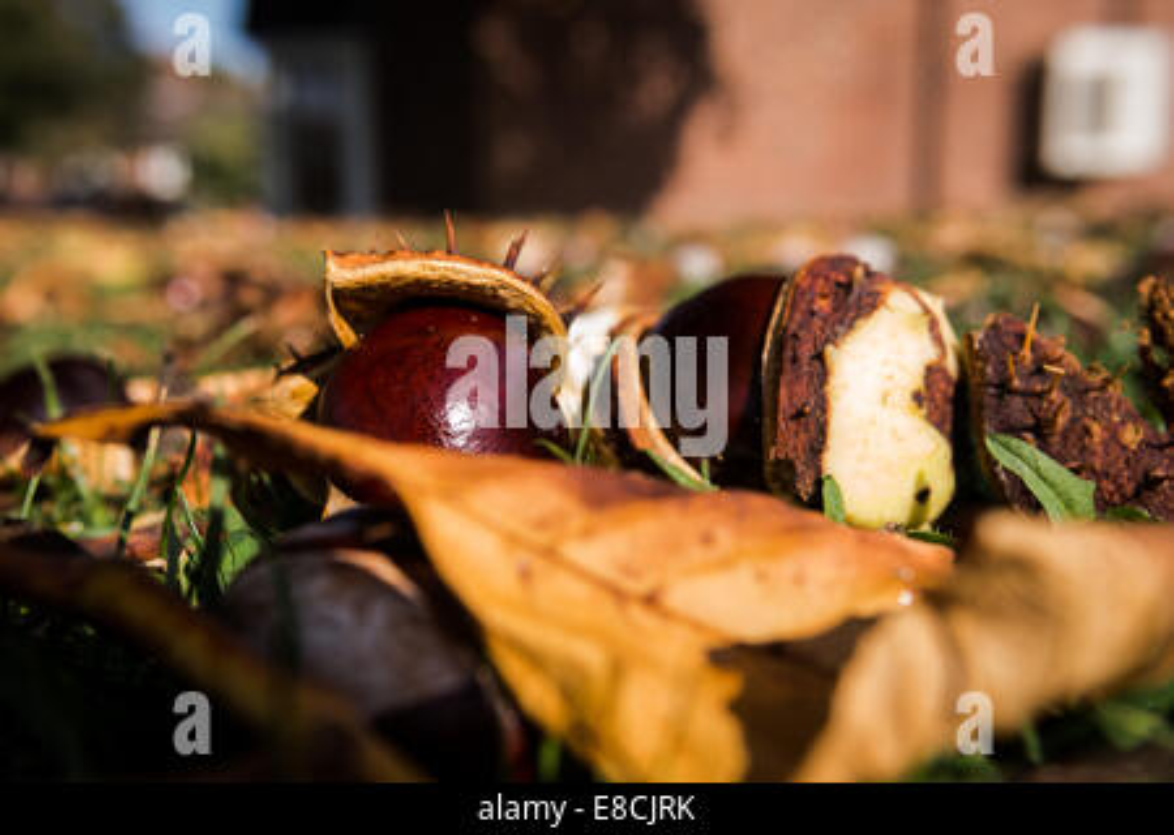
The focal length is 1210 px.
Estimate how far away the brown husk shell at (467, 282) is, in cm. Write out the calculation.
Edge pixels: (325, 305), (550, 300)
Physical span ≈ 3.0 cm
Apparent span = √((550 − 325)² + (305 − 300)²) = 225 px
Depth = focal length × physical span ÷ apparent span = 1210 × 3.0 ÷ 225 = 16.1 cm
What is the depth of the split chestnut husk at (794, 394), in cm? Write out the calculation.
Edge pixels: (605, 420), (956, 418)
Physical span ≈ 4.9 cm
Apparent span = √((956 − 605)² + (420 − 418)²) = 351 px
Depth = focal length × physical span ÷ apparent span = 1210 × 4.9 ÷ 351 = 16.9 cm
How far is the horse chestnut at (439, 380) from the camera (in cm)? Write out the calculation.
Edge pixels: (319, 403), (561, 435)
Physical span ≈ 3.2 cm
Apparent span = √((561 − 319)² + (435 − 403)²) = 244 px
Depth = focal length × physical span ÷ apparent span = 1210 × 3.2 ÷ 244 = 15.9 cm
